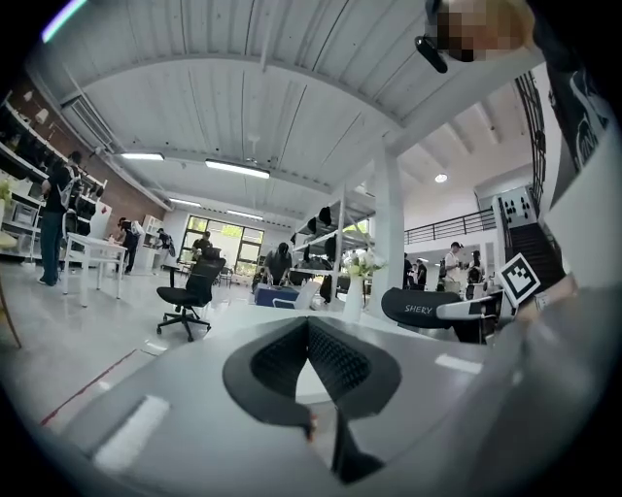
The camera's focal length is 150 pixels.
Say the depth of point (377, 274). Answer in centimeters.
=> It's about 146.9 centimeters away.
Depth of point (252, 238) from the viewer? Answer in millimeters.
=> Close to 4974 millimeters.
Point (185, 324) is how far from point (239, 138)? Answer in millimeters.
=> Close to 2949 millimeters.
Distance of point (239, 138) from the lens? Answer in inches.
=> About 81.6 inches.
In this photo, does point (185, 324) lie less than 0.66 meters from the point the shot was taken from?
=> No.
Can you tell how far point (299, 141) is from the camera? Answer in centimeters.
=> Its depth is about 211.4 centimeters.
